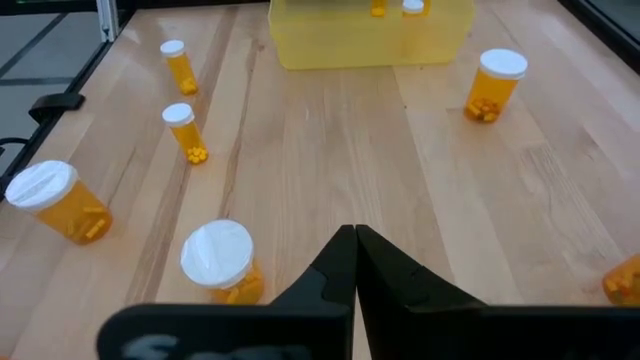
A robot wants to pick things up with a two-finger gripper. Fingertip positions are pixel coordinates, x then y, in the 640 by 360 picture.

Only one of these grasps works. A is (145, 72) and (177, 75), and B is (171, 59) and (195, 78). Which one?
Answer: B

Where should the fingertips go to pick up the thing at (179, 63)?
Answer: [[171, 85], [190, 55]]

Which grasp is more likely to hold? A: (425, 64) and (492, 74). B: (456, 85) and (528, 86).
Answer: B

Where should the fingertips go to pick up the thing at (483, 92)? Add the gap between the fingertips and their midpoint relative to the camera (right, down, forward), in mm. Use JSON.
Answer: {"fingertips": [[462, 78], [525, 96]], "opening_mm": 65, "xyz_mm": [181, -99, 340]}

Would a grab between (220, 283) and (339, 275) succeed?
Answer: No

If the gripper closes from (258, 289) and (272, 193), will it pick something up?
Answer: No

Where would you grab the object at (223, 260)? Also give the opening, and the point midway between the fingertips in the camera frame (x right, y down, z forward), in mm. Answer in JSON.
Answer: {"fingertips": [[185, 301], [269, 243]], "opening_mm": 66, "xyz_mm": [-65, 63, 226]}

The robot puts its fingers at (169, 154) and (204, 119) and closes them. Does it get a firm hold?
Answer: Yes

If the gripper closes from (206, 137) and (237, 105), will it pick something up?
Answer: No

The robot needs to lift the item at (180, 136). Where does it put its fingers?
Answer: [[165, 145], [211, 127]]

